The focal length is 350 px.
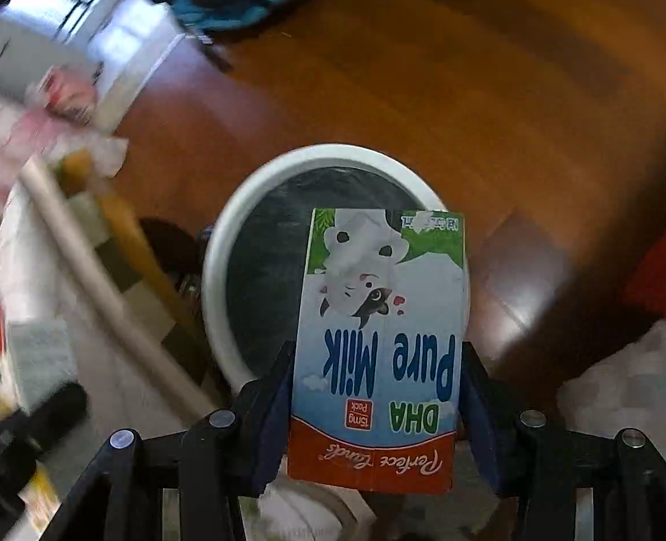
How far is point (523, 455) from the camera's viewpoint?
6.6 centimetres

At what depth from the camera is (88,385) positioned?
0.23m

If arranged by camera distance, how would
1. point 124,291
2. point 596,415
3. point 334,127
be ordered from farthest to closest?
point 334,127 > point 124,291 > point 596,415

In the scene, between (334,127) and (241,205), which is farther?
(334,127)

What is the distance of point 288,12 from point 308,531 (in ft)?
3.10

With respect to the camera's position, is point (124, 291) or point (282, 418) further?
point (124, 291)

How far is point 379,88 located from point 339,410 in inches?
23.19

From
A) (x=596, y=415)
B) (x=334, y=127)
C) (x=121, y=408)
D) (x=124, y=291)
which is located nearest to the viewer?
(x=596, y=415)

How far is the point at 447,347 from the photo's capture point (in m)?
0.10

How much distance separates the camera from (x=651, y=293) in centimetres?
24.4

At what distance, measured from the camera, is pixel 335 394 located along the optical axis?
10.6cm

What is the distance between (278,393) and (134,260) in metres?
0.42

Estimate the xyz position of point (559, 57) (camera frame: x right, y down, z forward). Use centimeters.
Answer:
(36.8, -36.0, 42.2)

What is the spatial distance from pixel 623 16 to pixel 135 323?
90.6 cm

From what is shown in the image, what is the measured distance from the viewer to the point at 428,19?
1.731 ft

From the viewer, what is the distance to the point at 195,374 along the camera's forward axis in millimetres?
417

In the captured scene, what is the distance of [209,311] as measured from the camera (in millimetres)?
331

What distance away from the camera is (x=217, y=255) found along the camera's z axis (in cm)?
33.1

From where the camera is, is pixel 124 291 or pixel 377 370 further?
pixel 124 291

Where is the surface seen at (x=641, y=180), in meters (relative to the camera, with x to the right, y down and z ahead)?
(0.455, -0.133, 0.366)

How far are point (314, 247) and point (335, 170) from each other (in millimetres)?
196

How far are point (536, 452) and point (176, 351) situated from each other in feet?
1.40

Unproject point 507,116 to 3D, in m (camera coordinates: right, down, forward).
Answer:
(0.266, -0.240, 0.465)
